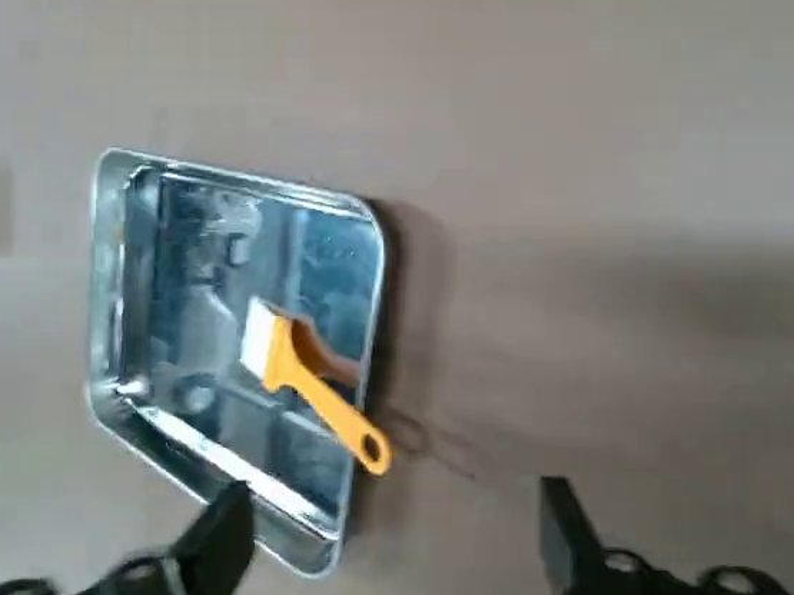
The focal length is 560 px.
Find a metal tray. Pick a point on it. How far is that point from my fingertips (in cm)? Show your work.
Where the fingertips would meet: pixel (400, 486), depth ≈ 15.6 cm
Metal tray: pixel (192, 239), depth ≈ 36.8 cm
Ahead = object depth - fingertip depth = 36.8 - 15.6 = 21.2 cm
Right of the fingertips ≈ -15.1 cm
Down from the fingertips ≈ -9.0 cm
Distance = √(ahead² + right² + down²) = √(21.2² + (-15.1)² + (-9.0)²) = 27.5 cm
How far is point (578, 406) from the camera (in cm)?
23.0
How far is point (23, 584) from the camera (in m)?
0.096
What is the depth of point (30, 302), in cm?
51.5
